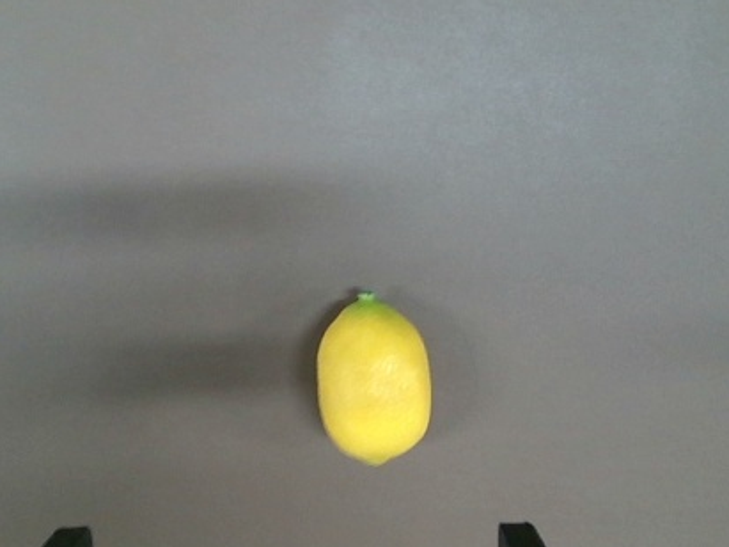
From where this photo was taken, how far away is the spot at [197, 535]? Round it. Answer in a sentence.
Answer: The range from the camera to the spot at [197, 535] is 0.42 m.
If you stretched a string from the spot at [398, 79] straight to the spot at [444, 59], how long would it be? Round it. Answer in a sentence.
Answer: The estimated distance from the spot at [444, 59] to the spot at [398, 79] is 0.03 m.
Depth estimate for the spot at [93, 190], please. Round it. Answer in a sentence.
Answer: The range from the camera to the spot at [93, 190] is 0.38 m.
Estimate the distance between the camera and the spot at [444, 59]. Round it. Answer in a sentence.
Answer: Along the camera's viewing axis, the spot at [444, 59] is 0.37 m out.
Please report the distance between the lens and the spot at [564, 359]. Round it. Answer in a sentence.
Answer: The depth at the spot at [564, 359] is 0.41 m.
